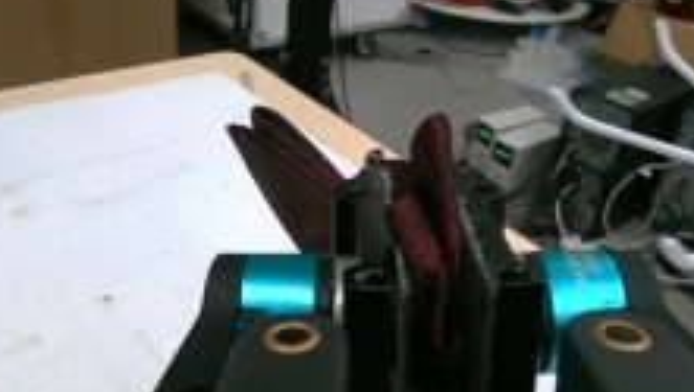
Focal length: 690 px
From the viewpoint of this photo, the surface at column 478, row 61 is 9.2 ft away.
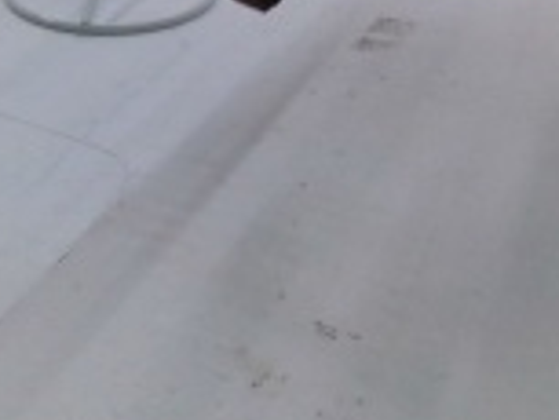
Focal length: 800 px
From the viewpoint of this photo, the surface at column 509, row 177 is 1.2 ft away.
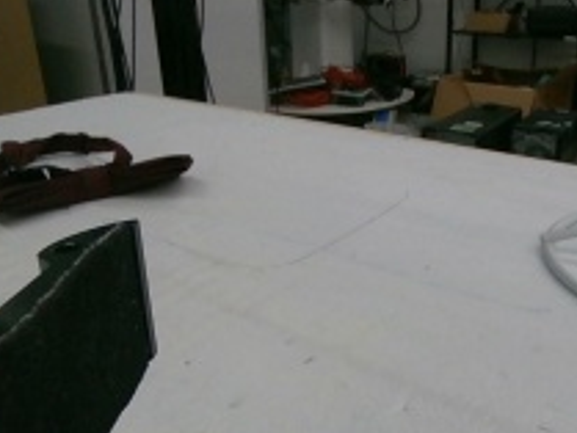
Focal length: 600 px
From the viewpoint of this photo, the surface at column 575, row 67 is 7.9 ft away.
